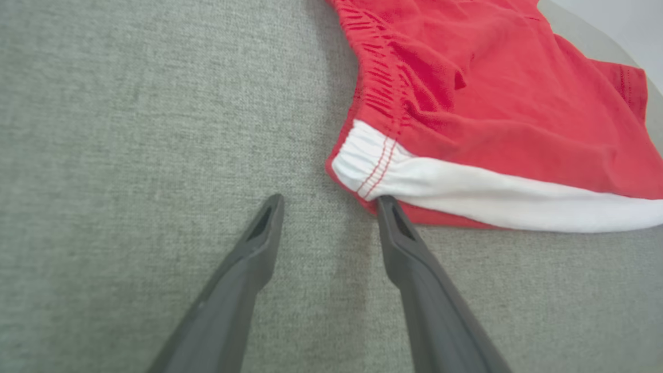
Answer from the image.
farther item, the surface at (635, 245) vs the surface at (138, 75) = surface at (635, 245)
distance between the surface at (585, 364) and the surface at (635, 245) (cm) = 9
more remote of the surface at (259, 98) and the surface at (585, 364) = surface at (585, 364)
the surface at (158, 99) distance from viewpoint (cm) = 9
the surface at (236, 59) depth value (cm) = 10
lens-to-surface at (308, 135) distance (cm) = 10
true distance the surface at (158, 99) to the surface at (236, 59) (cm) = 3
